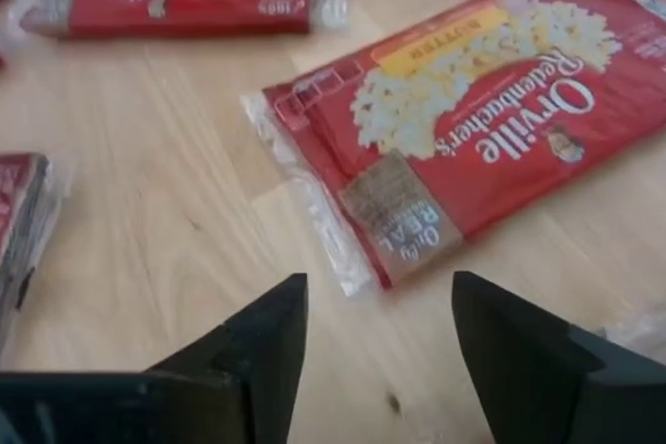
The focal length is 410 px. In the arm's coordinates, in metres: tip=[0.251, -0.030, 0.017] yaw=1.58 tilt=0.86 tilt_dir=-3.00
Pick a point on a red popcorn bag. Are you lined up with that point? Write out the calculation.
Red popcorn bag: at (71, 12)
Going straight down, the gripper lands at: (383, 313)
Error right in the image: about -0.153 m
Error up in the image: about 0.156 m
Image right, in the arm's axes = (cos(yaw), sin(yaw)) = (cos(1.58), sin(1.58)) = (-0.009, 1.000)
Image up, in the arm's axes = (-sin(yaw), cos(yaw)) = (-1.000, -0.009)
Move = error right * image right + error up * image up = -0.153 * (-0.009, 1.000) + 0.156 * (-1.000, -0.009) = (-0.155, -0.154) m
New position = tip + move = (0.251, -0.030) + (-0.155, -0.154) = (0.096, -0.184) m
Length of the move = sqrt((-0.155)^2 + (-0.154)^2) = 0.218 m
Lined up (within 0.02 m)? 0.218 >= 0.02, so no
